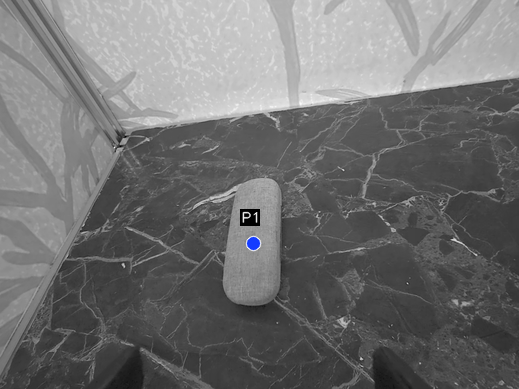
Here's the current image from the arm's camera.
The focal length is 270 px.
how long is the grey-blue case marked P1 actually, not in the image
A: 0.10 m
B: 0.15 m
B
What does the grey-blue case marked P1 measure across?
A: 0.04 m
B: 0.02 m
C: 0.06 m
C
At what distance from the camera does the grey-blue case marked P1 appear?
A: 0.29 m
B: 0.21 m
A
